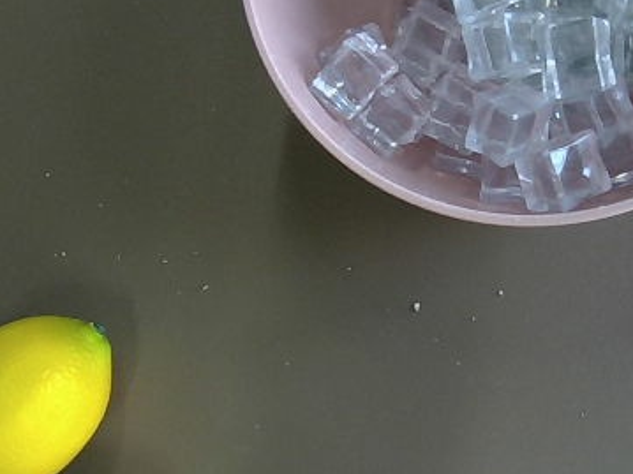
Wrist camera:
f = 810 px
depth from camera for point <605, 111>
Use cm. 27.2 cm
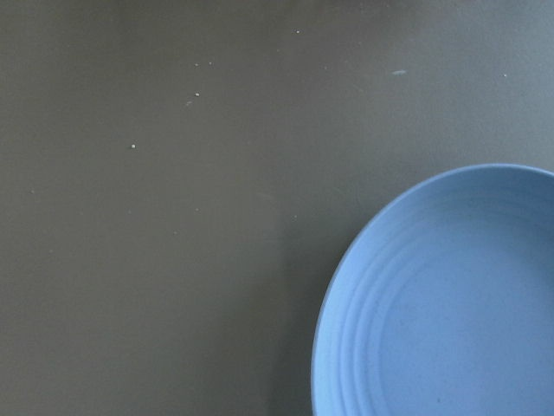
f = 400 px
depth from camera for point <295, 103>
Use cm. 23.7 cm
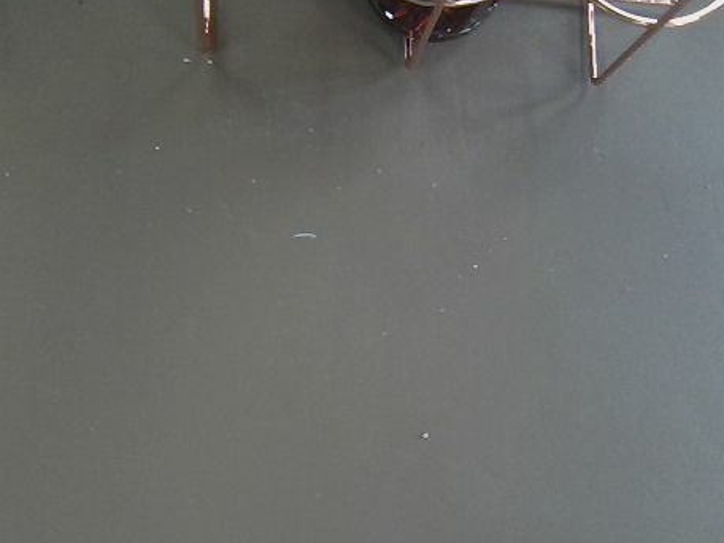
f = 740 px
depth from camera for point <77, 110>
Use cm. 31.9 cm
